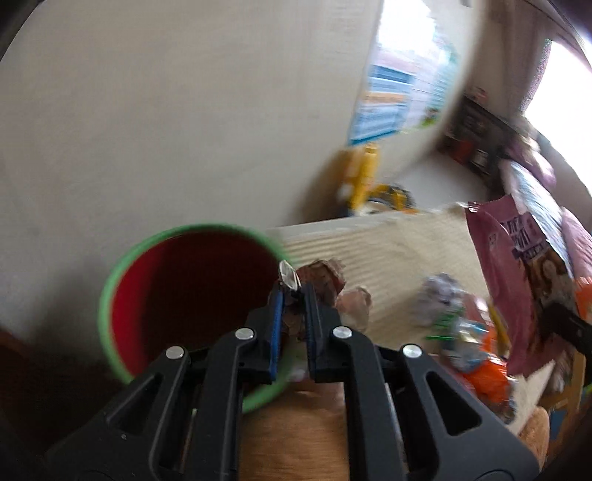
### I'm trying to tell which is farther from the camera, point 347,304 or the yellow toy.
yellow toy

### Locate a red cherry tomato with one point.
Not in this picture

